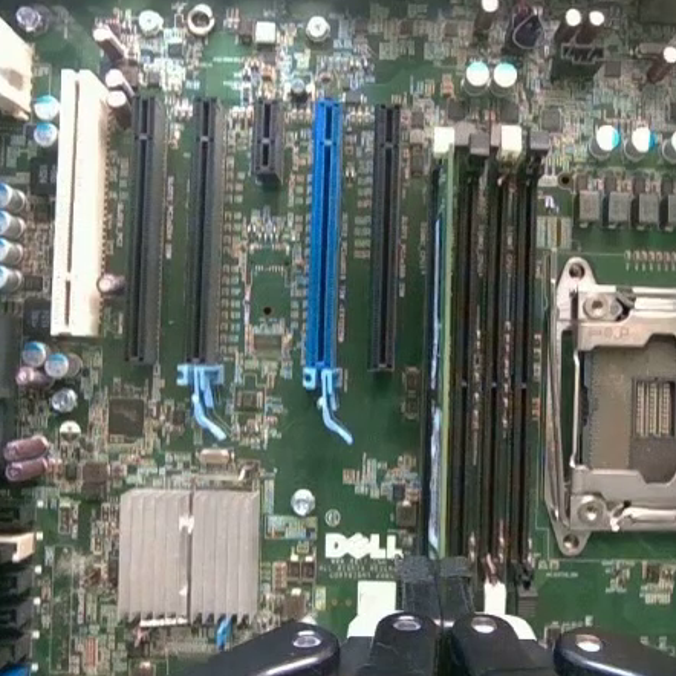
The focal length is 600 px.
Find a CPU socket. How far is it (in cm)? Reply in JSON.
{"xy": [653, 377], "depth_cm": 21.2}
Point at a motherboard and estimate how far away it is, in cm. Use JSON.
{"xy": [484, 276], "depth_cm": 21.1}
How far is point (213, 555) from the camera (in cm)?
20.0
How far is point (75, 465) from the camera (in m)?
0.207
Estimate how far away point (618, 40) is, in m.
0.216
